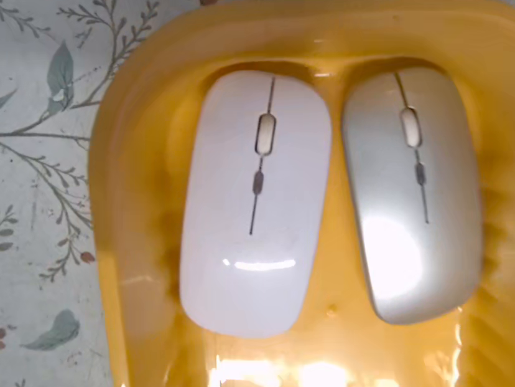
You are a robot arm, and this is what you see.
The estimated depth of the silver mouse seen at (405, 129) from the camera is 160 mm.
The estimated depth of the white mouse seen at (260, 150) from the camera is 149 mm.
Along its longest axis, the silver mouse seen at (405, 129) measures 97 mm.
The real-world width of the white mouse seen at (260, 150) is close to 48 mm.
